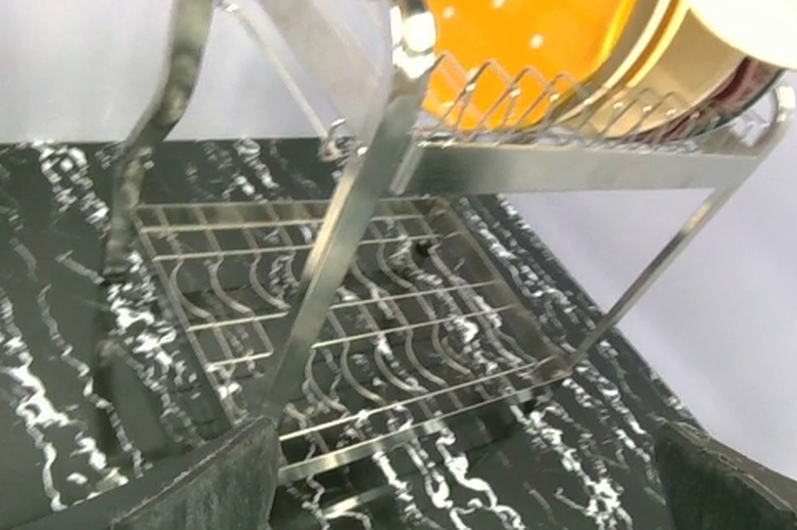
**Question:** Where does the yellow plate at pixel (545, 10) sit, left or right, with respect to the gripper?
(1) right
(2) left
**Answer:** 1

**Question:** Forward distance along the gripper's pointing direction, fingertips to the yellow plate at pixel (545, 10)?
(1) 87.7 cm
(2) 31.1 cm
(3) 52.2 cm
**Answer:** 2

